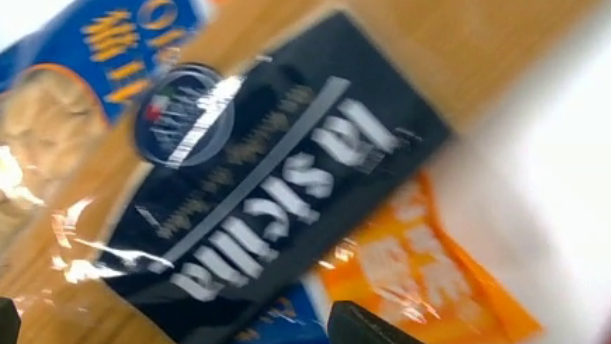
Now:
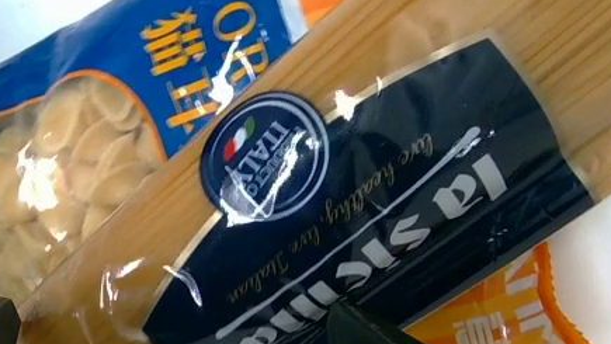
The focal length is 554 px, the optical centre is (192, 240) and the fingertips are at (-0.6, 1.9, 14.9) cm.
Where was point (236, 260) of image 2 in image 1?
[163, 203]
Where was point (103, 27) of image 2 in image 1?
[55, 29]
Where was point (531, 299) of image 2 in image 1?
[422, 226]
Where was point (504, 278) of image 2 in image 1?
[393, 207]
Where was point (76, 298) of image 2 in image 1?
[36, 250]
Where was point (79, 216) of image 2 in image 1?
[42, 189]
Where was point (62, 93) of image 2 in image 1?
[23, 86]
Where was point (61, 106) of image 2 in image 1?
[23, 96]
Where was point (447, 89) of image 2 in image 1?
[316, 51]
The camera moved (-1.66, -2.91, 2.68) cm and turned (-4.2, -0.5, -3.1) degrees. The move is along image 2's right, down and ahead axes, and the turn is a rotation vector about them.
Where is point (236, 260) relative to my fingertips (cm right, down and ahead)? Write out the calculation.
Same point in image 1: (163, 203)
Lens distortion: small
Corrected for the turn = (163, 203) rotated by (4.2, 0.5, 3.1) degrees = (171, 161)
Parallax in y = 161 - 260 = -99 px
Pixels from centre = 161 - 240 = -79 px
Depth = (focal length * move down - pixels from centre * move ahead) / parallax = (554 * (-2.91) - (-79) * 2.68) / (-99) = (-1612.14 - (-211.72)) / (-99) = -1400.42 / (-99) = 14.1 cm
Right of the camera = (x - centre x) * depth / focal length = (236 - 192) * 14.1 / 554 = 1.1 cm
Down from the camera = (y - centre y) * depth / focal length = (260 - 240) * 14.1 / 554 = 0.5 cm
Offset = (right, down, depth) - fingertips = (1.1, 0.5, 14.1) - (-0.6, 1.9, 14.9) = (1.7, -1.4, -0.8) cm
Between the fingers? maybe
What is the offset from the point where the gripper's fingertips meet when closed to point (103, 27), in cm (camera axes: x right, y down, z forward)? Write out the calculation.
Same point in image 1: (55, 29)
Lens distortion: small
Corrected for the turn = (55, 29) rotated by (4.2, 0.5, 3.1) degrees = (69, -26)
Parallax in y = -26 - 27 = -53 px
Pixels from centre = -26 - 240 = -266 px
Depth = (focal length * move down - pixels from centre * move ahead) / parallax = (554 * (-2.91) - (-266) * 2.68) / (-53) = (-1612.14 - (-712.88)) / (-53) = -899.26 / (-53) = 17.0 cm
Right of the camera = (x - centre x) * depth / focal length = (103 - 192) * 17.0 / 554 = -2.7 cm
Down from the camera = (y - centre y) * depth / focal length = (27 - 240) * 17.0 / 554 = -6.5 cm
Offset = (right, down, depth) - fingertips = (-2.7, -6.5, 17.0) - (-0.6, 1.9, 14.9) = (-2.1, -8.4, 2.1) cm
Between the fingers? no
